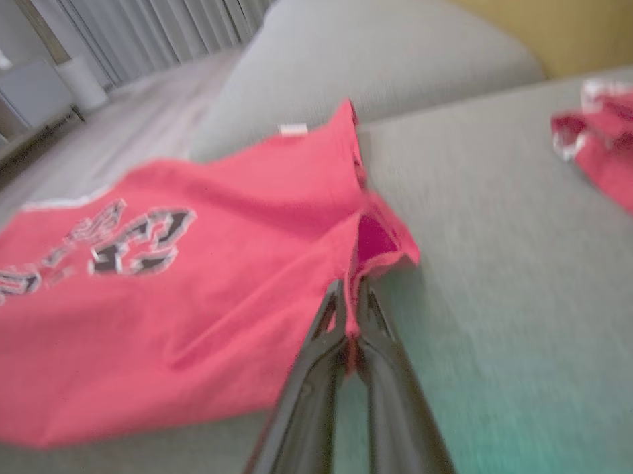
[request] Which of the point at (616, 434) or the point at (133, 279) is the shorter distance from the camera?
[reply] point at (616, 434)
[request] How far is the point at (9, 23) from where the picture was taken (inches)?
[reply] 103.4
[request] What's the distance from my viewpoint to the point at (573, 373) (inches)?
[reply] 4.1
